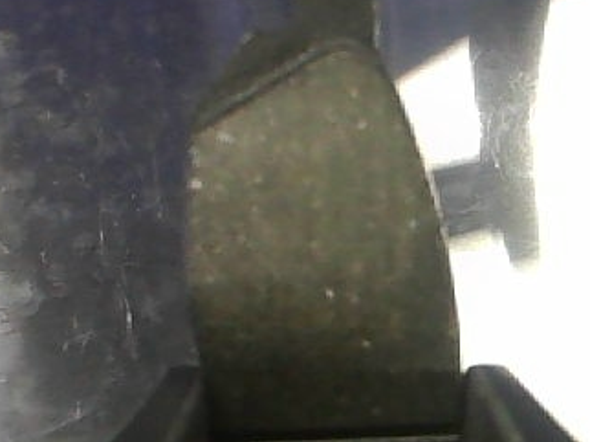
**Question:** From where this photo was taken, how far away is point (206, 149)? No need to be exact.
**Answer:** 4 in

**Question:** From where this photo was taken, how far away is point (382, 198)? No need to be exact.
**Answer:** 4 in

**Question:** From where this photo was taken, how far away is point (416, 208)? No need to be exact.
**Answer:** 4 in

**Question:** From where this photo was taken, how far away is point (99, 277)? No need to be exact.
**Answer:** 12 in

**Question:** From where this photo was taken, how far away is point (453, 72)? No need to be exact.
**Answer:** 14 in

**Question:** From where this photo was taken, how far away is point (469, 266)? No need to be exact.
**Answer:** 13 in

